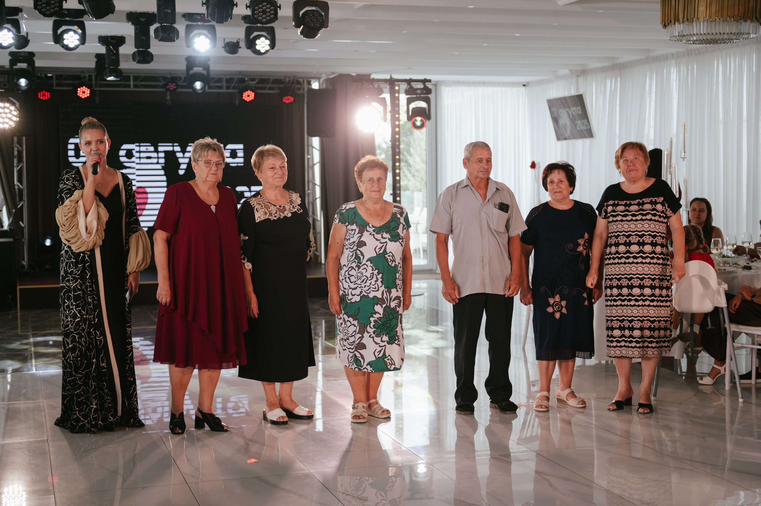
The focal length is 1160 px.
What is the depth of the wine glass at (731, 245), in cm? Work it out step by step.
Edges: (731, 234), (731, 257)
Physical span ≈ 17.6 cm
Span in pixels = 257 - 234 = 23 px
Distance = focal length · physical span / span in pixels = 1160 · 17.6 / 23 = 887.7 cm
